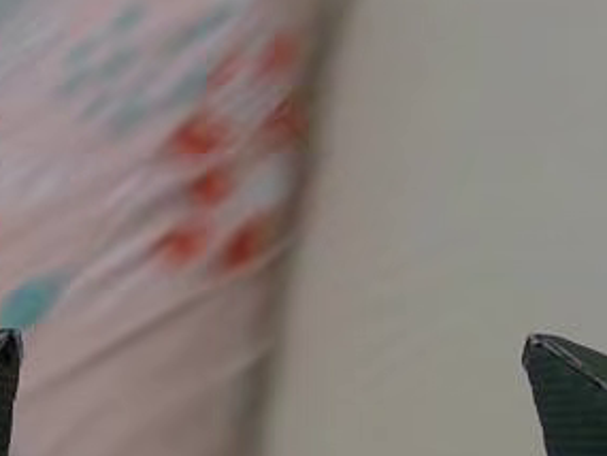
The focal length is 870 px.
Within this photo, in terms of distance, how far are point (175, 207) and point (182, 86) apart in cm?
7.7

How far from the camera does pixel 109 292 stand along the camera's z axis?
38.4cm

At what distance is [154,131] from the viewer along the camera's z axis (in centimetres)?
44.3

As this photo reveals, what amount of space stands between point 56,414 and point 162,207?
11.5 centimetres

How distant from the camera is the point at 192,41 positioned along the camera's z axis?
18.70 inches

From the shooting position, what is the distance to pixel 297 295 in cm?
45.9

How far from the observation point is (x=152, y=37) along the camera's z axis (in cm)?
47.4

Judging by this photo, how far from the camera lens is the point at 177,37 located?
47.4cm

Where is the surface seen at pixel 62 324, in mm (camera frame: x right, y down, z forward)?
(-105, 43, 371)

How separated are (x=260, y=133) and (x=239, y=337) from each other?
12.8 centimetres

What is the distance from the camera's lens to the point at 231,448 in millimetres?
384

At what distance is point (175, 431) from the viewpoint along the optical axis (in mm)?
366

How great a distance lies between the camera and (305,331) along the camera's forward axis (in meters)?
0.435

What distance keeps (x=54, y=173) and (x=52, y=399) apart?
4.99 inches

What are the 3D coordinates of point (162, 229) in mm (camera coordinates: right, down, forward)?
(-67, 1, 411)

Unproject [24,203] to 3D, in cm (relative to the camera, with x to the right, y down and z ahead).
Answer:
(-13.7, -1.2, 41.5)

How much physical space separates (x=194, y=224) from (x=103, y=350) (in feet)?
0.273
